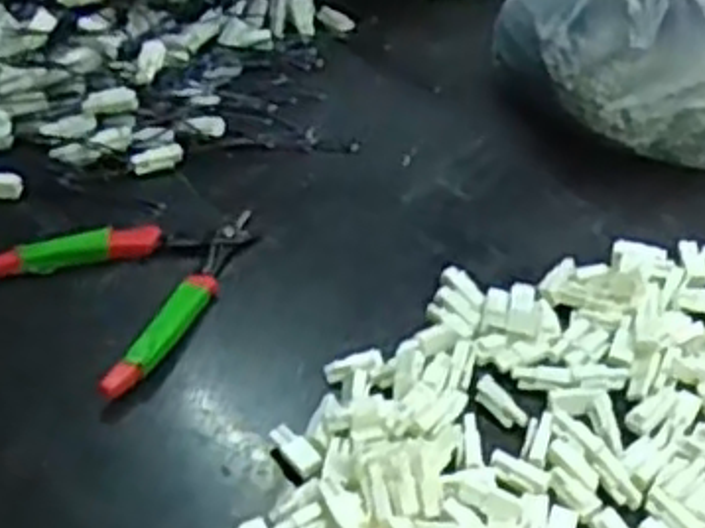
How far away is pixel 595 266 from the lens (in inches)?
20.29

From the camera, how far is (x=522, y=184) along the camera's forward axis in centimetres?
57.3

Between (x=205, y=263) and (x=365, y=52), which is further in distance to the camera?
(x=365, y=52)

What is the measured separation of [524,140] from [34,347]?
0.28 m

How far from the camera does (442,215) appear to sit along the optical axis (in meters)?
0.55

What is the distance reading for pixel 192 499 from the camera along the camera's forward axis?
426mm

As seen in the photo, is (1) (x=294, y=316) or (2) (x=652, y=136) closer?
(1) (x=294, y=316)

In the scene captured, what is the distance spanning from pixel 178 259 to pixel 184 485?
0.13m

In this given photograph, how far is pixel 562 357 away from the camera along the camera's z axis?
1.575 ft

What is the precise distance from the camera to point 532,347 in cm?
48.2

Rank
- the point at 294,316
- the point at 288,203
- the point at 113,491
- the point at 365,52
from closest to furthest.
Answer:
the point at 113,491 < the point at 294,316 < the point at 288,203 < the point at 365,52

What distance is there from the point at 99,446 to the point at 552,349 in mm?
197

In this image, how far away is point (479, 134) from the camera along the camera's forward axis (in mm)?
600

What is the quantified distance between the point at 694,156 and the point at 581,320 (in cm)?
13.3

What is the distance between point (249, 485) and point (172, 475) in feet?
0.10

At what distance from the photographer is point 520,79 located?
59.4 centimetres

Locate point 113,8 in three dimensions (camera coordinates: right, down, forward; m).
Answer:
(-0.132, -0.141, 0.621)

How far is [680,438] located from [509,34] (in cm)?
26.2

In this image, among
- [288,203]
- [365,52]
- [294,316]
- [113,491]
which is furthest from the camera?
[365,52]

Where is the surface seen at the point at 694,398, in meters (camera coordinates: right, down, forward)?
(0.145, 0.057, 0.464)

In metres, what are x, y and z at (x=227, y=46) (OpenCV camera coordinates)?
(-0.071, -0.124, 0.638)

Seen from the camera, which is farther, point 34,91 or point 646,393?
point 34,91

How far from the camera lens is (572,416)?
45.6cm
